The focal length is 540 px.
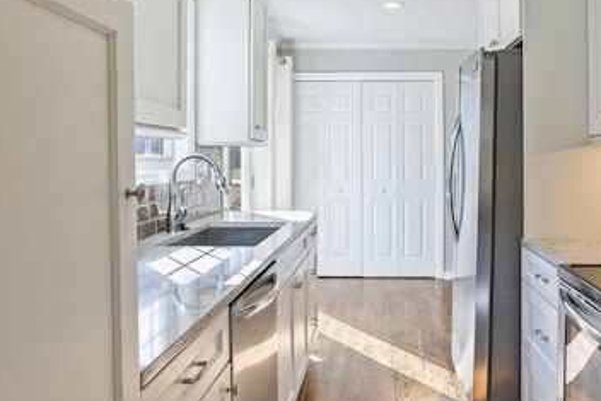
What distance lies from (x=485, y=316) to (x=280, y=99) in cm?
341

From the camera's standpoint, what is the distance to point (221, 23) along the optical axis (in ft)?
9.86

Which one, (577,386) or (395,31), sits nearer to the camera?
(577,386)

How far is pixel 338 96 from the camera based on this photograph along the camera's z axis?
5405mm

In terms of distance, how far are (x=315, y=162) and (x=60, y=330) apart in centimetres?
477

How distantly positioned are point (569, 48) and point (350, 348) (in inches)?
88.8

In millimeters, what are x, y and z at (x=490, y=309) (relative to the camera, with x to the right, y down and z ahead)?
(870, 496, 2413)

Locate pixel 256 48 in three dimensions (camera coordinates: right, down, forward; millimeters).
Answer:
(-237, -872, 3115)

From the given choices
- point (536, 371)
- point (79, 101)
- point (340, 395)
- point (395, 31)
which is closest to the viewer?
point (79, 101)

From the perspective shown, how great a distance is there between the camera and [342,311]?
4391 mm

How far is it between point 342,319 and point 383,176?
1760mm

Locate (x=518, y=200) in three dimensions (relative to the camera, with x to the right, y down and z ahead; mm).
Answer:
(986, 1, 2350)

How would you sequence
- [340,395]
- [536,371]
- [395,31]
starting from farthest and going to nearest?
[395,31] → [340,395] → [536,371]

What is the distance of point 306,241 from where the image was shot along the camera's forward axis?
9.55 ft

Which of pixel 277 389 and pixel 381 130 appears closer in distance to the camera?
pixel 277 389

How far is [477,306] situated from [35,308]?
2.14 metres

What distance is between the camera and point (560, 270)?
5.76ft

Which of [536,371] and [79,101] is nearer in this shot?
[79,101]

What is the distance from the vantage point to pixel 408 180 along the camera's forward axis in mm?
5365

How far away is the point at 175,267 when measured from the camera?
1937 millimetres

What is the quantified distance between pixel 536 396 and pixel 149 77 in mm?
1920

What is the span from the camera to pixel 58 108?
0.77 m

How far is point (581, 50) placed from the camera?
225 centimetres
